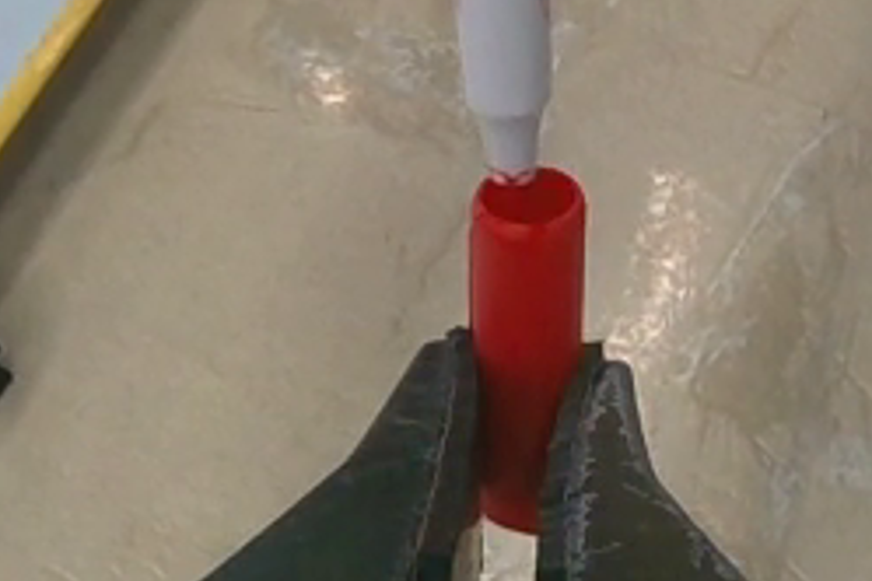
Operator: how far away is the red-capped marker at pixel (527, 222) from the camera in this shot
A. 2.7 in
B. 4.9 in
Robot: B. 4.9 in
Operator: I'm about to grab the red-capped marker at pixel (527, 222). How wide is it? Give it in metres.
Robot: 0.010 m
